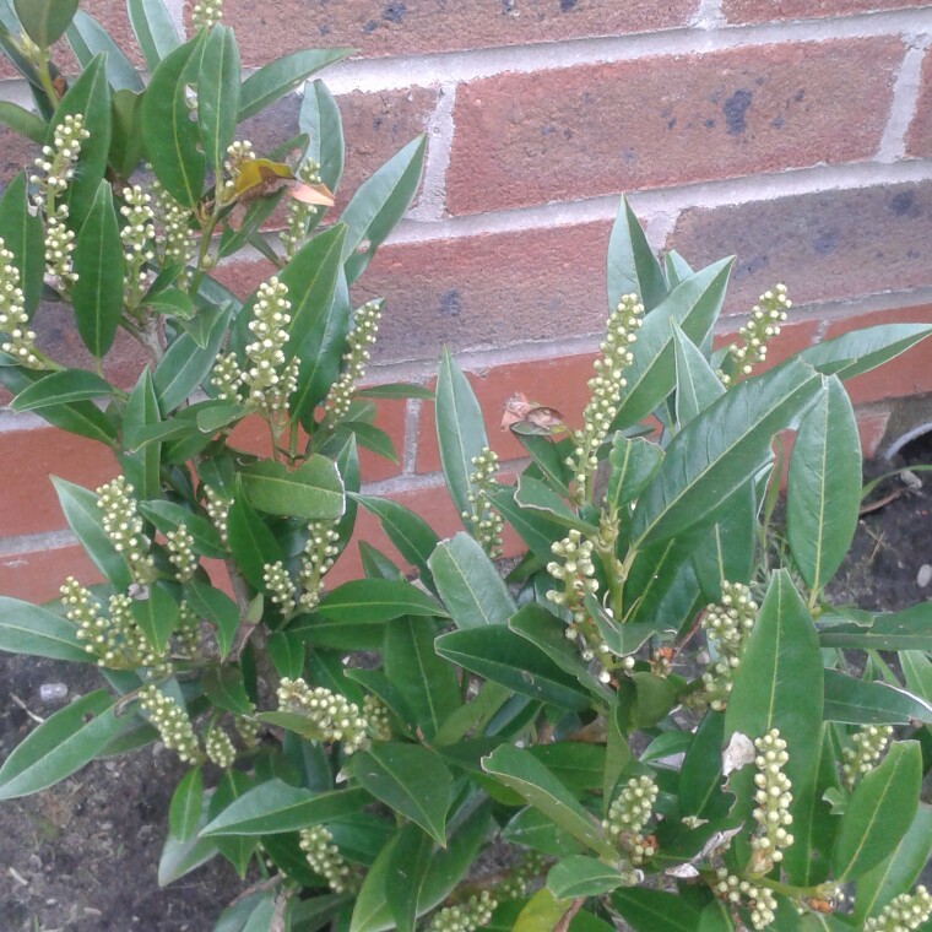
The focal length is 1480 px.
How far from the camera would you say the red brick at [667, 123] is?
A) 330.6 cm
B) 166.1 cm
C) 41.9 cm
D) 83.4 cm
D)
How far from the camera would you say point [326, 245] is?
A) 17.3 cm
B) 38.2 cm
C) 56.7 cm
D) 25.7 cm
C)
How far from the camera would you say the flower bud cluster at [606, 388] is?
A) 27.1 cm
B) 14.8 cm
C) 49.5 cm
C)
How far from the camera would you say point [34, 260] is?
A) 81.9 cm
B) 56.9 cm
B)
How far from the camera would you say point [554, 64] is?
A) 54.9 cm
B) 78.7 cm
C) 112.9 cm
B)
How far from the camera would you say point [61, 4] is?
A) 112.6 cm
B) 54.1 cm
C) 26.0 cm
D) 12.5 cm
B)
